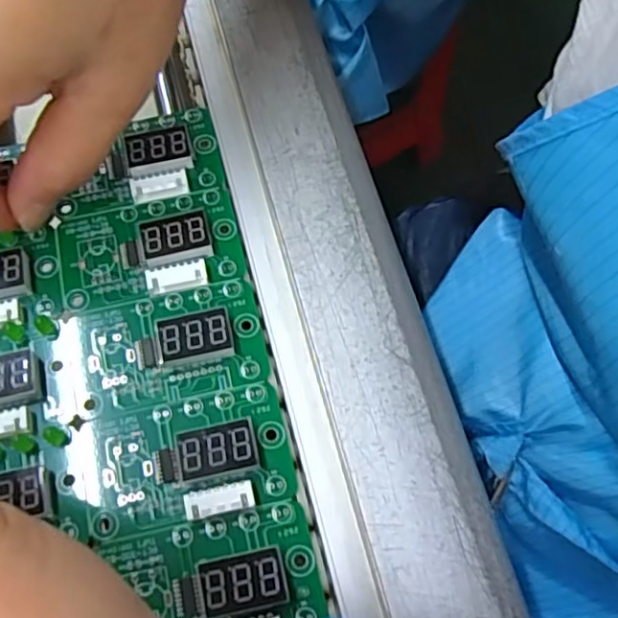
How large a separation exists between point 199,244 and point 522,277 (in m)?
0.181

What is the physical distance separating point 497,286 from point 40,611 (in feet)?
0.932

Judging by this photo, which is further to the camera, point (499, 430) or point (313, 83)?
point (499, 430)

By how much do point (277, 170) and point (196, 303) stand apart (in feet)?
0.175

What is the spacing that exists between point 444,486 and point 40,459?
4.73 inches

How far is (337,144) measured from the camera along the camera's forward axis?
0.230m

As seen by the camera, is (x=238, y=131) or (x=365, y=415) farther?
(x=238, y=131)

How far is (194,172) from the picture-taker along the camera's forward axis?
23.7 cm

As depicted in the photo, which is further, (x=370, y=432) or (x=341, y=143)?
(x=341, y=143)

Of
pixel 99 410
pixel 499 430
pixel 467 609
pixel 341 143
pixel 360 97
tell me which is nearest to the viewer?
pixel 467 609

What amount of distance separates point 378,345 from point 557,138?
0.291 ft

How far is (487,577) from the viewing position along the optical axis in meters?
0.180

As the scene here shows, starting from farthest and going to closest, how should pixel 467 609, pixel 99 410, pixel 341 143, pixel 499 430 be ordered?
pixel 499 430, pixel 341 143, pixel 99 410, pixel 467 609

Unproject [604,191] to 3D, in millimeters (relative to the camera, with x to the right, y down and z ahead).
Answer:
(90, -36, 210)

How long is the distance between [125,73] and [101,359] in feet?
0.292

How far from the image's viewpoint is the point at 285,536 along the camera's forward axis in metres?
0.192

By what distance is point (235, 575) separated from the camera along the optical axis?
180mm

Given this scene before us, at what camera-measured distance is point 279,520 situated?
0.193m

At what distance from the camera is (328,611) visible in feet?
0.612

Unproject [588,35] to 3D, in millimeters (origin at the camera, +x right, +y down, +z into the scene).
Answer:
(100, -98, 244)

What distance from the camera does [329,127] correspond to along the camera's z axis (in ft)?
0.760

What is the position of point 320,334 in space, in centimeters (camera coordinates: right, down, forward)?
(0.3, 0.8, 20.3)

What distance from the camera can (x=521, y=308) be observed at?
328 mm
